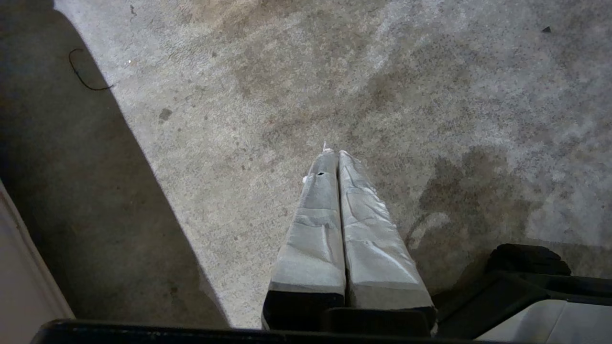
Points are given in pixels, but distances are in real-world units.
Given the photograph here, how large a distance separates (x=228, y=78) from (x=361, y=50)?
0.776 feet

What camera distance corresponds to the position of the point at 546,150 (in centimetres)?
53.1

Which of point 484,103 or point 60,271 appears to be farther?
point 60,271

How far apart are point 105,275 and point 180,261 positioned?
147 mm

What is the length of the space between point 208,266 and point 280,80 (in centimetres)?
36.3

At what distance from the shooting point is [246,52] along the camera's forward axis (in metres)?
0.540

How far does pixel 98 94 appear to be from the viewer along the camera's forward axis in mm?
556

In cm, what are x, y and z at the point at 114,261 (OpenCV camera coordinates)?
(-35.6, 15.7, 57.5)

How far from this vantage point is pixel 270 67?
1.772 ft

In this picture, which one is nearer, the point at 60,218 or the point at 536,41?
the point at 536,41

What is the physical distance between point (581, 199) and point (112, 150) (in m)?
0.840

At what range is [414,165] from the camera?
1.779 ft

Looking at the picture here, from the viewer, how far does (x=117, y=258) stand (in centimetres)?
57.4

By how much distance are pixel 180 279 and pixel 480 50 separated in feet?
2.205

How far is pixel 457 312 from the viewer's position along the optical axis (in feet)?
1.194

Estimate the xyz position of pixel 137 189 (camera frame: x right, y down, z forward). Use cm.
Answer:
(-30.7, 2.2, 56.4)

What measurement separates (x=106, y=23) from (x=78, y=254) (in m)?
0.428

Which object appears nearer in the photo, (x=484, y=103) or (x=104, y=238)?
(x=484, y=103)

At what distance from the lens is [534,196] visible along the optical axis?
0.538 meters

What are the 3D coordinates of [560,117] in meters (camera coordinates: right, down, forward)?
(0.440, -0.103, 0.526)

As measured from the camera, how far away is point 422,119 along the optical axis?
536 mm
